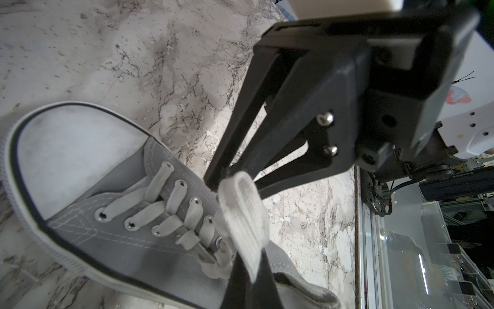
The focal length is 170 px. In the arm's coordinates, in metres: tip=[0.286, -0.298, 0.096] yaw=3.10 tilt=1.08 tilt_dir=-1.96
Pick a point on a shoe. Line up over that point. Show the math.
Shoe: at (108, 202)
Where the gripper would land: (199, 257)
Error right in the image ≈ -0.073 m
Error up in the image ≈ 0.026 m
Image right, in the arm's axes = (cos(yaw), sin(yaw)) = (cos(3.10), sin(3.10)) = (-0.999, 0.042)
Image up, in the arm's axes = (-sin(yaw), cos(yaw)) = (-0.042, -0.999)
Move = error right * image right + error up * image up = -0.073 * (-0.999, 0.042) + 0.026 * (-0.042, -0.999) = (0.072, -0.029) m
Goal = tip + move = (0.286, -0.298) + (0.072, -0.029) = (0.358, -0.327) m
Length of the move = sqrt(0.072^2 + (-0.029)^2) = 0.078 m
Lined up before moving (within 0.02 m)? 0.078 >= 0.02, so no
